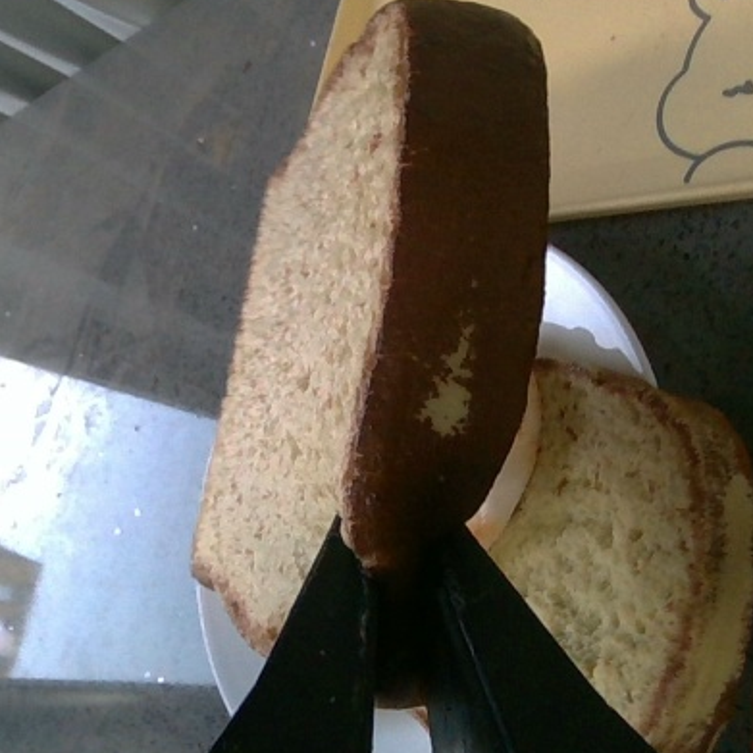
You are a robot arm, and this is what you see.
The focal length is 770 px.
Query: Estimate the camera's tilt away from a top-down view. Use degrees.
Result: About 46 deg.
